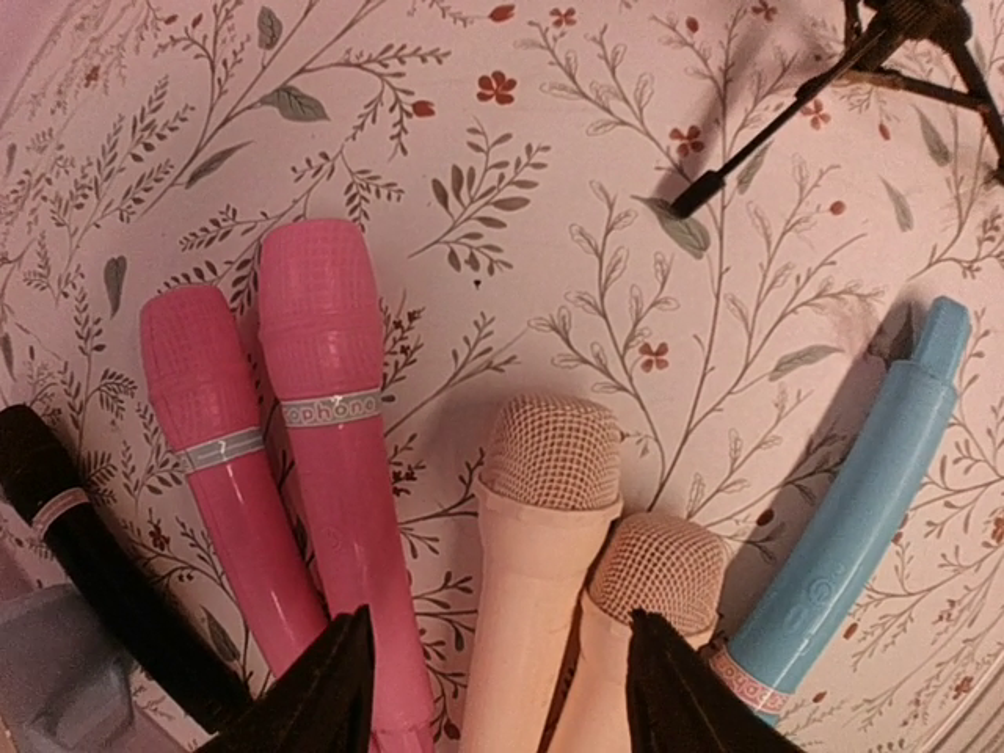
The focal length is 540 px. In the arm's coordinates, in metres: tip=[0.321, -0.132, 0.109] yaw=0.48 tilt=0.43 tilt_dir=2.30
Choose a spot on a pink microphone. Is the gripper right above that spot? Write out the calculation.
Pink microphone: at (322, 325)
Spot straight below the gripper: (523, 537)
Offset right in the image ≈ -0.066 m
Offset up in the image ≈ 0.065 m
Image right, in the arm's axes = (cos(yaw), sin(yaw)) = (cos(0.48), sin(0.48)) = (0.887, 0.462)
Image up, in the arm's axes = (-sin(yaw), cos(yaw)) = (-0.462, 0.887)
Move = offset right * image right + offset up * image up = -0.066 * (0.887, 0.462) + 0.065 * (-0.462, 0.887) = (-0.089, 0.027) m
New position = tip + move = (0.321, -0.132) + (-0.089, 0.027) = (0.232, -0.105) m
Length of the move = sqrt((-0.089)^2 + 0.027^2) = 0.093 m
Lined up (within 0.02 m)? 0.093 >= 0.02, so no
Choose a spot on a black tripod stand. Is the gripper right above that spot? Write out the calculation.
Black tripod stand: at (904, 22)
Spot straight below the gripper: (523, 537)
Offset right in the image ≈ 0.131 m
Offset up in the image ≈ 0.165 m
Image right, in the arm's axes = (cos(yaw), sin(yaw)) = (cos(0.48), sin(0.48)) = (0.887, 0.462)
Image up, in the arm's axes = (-sin(yaw), cos(yaw)) = (-0.462, 0.887)
Move = offset right * image right + offset up * image up = 0.131 * (0.887, 0.462) + 0.165 * (-0.462, 0.887) = (0.040, 0.207) m
New position = tip + move = (0.321, -0.132) + (0.040, 0.207) = (0.361, 0.075) m
Length of the move = sqrt(0.040^2 + 0.207^2) = 0.211 m
Lined up (within 0.02 m)? 0.211 >= 0.02, so no
